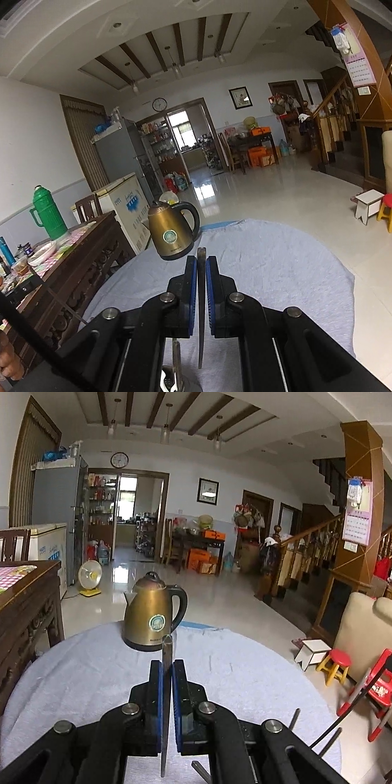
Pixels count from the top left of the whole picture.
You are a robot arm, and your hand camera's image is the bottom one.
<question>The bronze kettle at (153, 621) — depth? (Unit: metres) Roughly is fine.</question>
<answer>~0.61 metres</answer>
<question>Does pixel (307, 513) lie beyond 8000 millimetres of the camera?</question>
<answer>no</answer>
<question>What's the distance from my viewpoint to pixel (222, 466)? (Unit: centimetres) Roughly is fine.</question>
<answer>~439 centimetres</answer>
